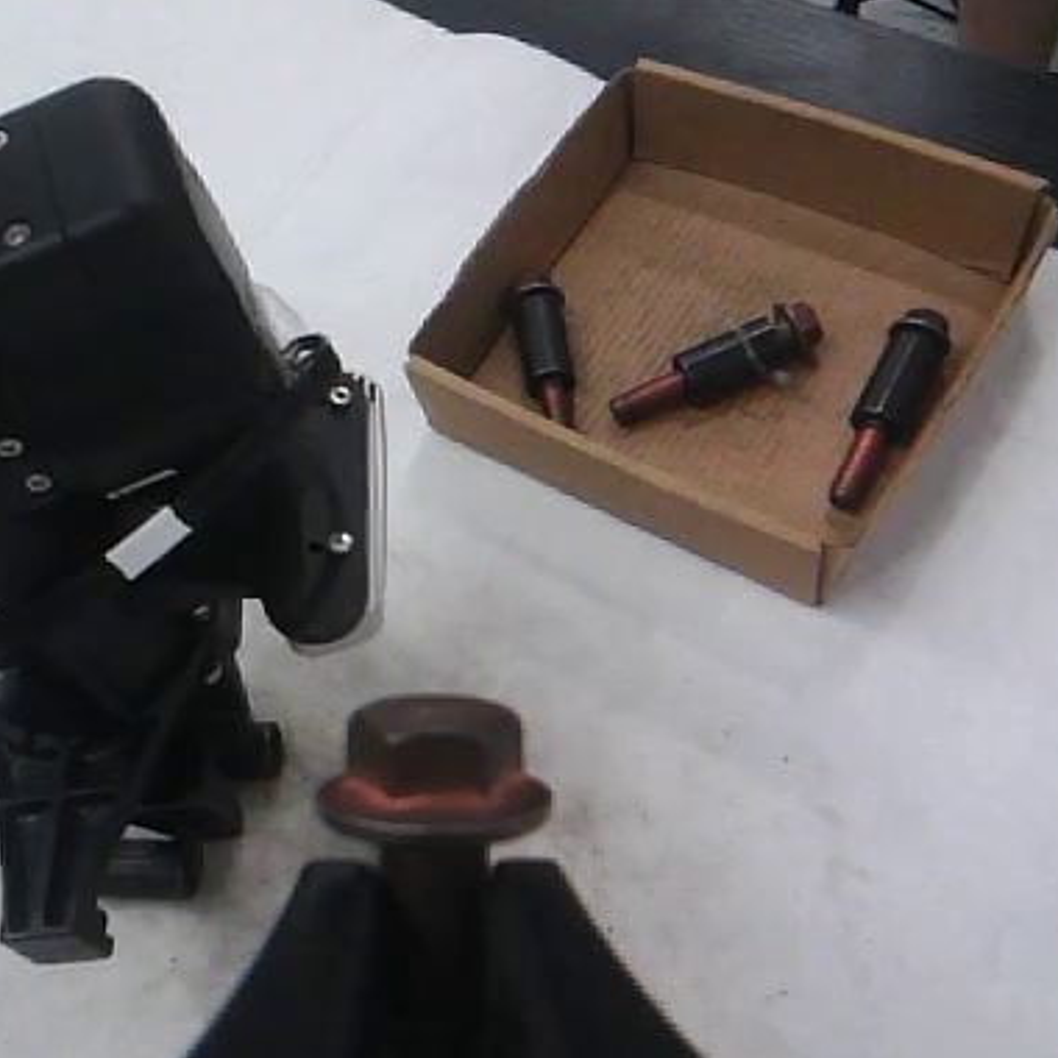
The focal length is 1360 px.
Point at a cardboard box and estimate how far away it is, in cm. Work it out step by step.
Pixel: (700, 199)
Endpoints: (517, 198), (948, 406)
Size in pixels = sqrt((948 - 517)^2 + (406 - 198)^2) = 479 px
True size ≈ 16.2 cm
Depth = focal length * true size / size in pixels = 1360 * 16.2 / 479 = 46.0 cm
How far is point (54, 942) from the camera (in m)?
0.32
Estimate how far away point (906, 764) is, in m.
0.40
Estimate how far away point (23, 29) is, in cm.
62.8
